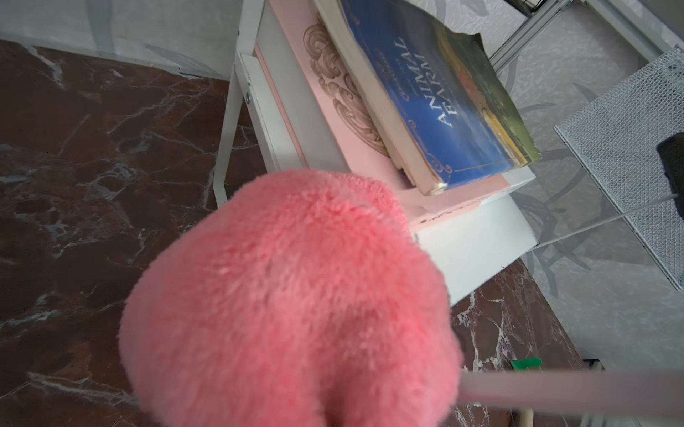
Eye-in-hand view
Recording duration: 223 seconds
closest to cam between point 185,113 and point 419,71? -> Going with point 419,71.
Find the distance between point 291,138 and the camera. (Unit: millimetres) -> 152 mm, roughly.
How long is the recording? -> The recording is 223 seconds long.
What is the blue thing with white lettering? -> A copy of Animal Farm
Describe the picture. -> A fluffy pink object is in front of a small white piece of furniture with books stacked on it, above a dark reddish-brown marbled floor.
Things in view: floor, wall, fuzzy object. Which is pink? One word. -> Fuzzy
How far from the camera would you say the spot at 296,295 is (millimetres)? -> Around 54 mm.
